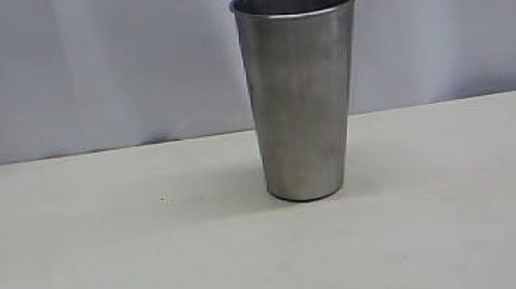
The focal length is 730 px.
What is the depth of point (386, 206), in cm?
52.9
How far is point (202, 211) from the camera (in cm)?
55.9
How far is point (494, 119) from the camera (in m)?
0.63
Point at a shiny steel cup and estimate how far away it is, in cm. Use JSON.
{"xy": [298, 88], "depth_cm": 50.0}
